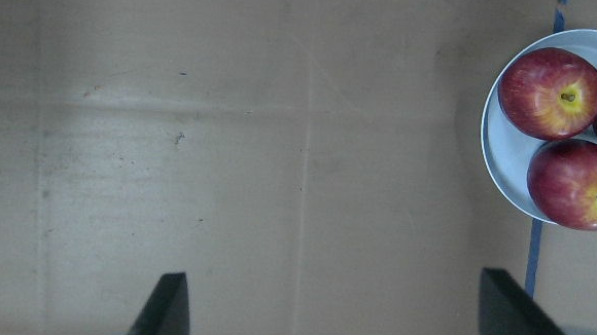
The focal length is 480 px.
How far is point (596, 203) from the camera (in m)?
0.398
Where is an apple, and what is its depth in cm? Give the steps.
Pixel: (551, 89)
Opposite edges: (529, 135), (570, 52)
Apparent size = sqrt((570 - 529)^2 + (135 - 52)^2) = 93 px
Physical size: about 7.6 cm
Depth = focal length * physical size / apparent size = 480 * 7.6 / 93 = 39.2 cm
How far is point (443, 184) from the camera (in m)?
0.464
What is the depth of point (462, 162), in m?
0.462
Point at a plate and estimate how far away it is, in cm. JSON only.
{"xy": [510, 150], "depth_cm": 45.8}
